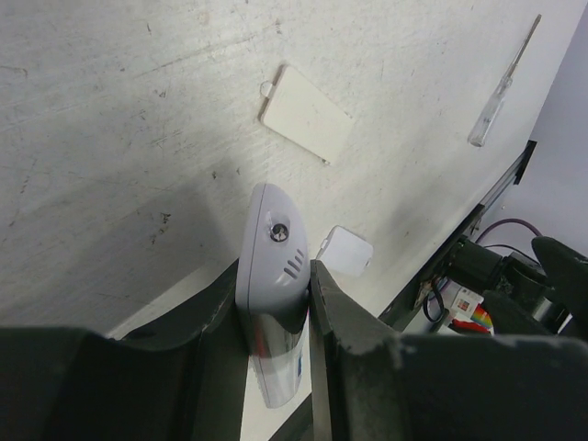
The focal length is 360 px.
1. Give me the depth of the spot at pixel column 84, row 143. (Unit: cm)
Roughly 9.5 cm
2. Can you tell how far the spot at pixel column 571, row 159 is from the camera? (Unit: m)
Roughly 0.615 m
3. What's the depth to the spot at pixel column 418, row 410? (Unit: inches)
Roughly 1.2 in
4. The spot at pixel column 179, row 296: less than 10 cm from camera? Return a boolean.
False
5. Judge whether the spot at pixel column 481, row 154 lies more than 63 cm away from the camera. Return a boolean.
False
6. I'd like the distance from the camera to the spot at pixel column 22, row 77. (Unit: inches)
Roughly 3.1 in
